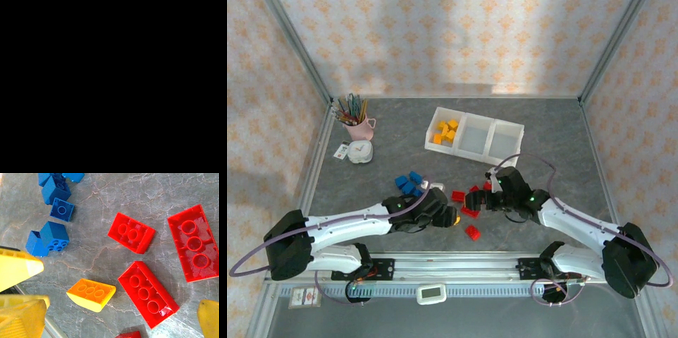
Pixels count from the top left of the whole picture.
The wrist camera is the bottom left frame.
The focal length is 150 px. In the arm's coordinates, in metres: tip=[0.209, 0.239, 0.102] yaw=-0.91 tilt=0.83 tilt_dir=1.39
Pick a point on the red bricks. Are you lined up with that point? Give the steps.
Red bricks: at (148, 293)
Where the gripper would land if lowered straight down: (163, 293)
Error right in the picture ≈ -0.018 m
Error up in the picture ≈ -0.001 m
Picture right, in the arm's axes = (cos(yaw), sin(yaw)) = (cos(-0.91), sin(-0.91)) = (0.614, -0.790)
Picture up, in the arm's axes = (-sin(yaw), cos(yaw)) = (0.790, 0.614)
Move = error right * picture right + error up * picture up = -0.018 * (0.614, -0.790) + (-0.001) * (0.790, 0.614) = (-0.012, 0.014) m
New position = tip + move = (0.209, 0.239) + (-0.012, 0.014) = (0.197, 0.253) m
Length of the move = sqrt((-0.012)^2 + 0.014^2) = 0.018 m
Lined up (within 0.02 m)? 0.018 < 0.02, so yes
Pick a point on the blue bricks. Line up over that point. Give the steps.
Blue bricks: at (54, 189)
Where the gripper would land if lowered straight down: (163, 293)
Error right in the picture ≈ -0.174 m
Error up in the picture ≈ 0.156 m
Picture right, in the arm's axes = (cos(yaw), sin(yaw)) = (cos(-0.91), sin(-0.91)) = (0.614, -0.790)
Picture up, in the arm's axes = (-sin(yaw), cos(yaw)) = (0.790, 0.614)
Move = error right * picture right + error up * picture up = -0.174 * (0.614, -0.790) + 0.156 * (0.790, 0.614) = (0.016, 0.233) m
New position = tip + move = (0.209, 0.239) + (0.016, 0.233) = (0.225, 0.472) m
Length of the move = sqrt(0.016^2 + 0.233^2) = 0.234 m
Lined up to begin with (within 0.02 m)? 0.234 >= 0.02, so no
